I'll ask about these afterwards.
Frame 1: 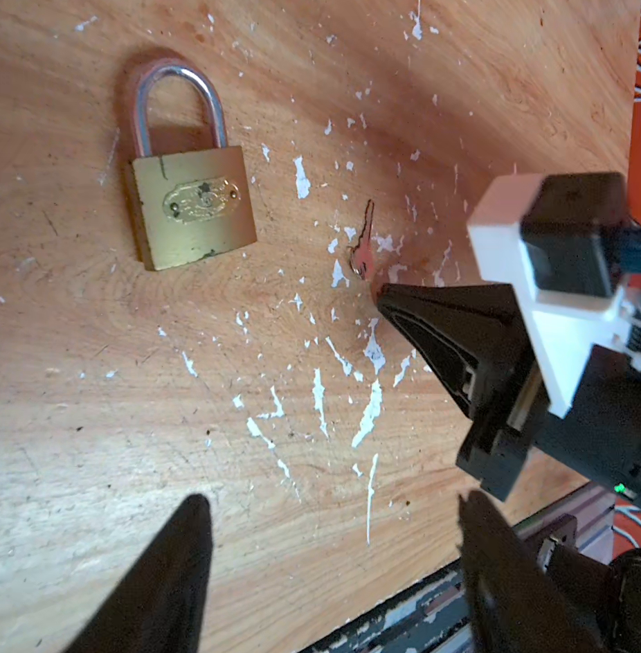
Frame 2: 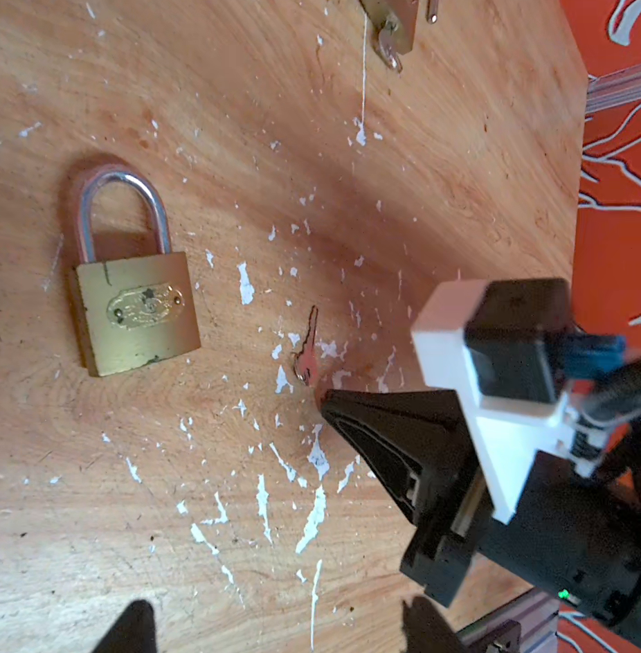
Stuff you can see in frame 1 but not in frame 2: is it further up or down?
Down.
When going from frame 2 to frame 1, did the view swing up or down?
Down.
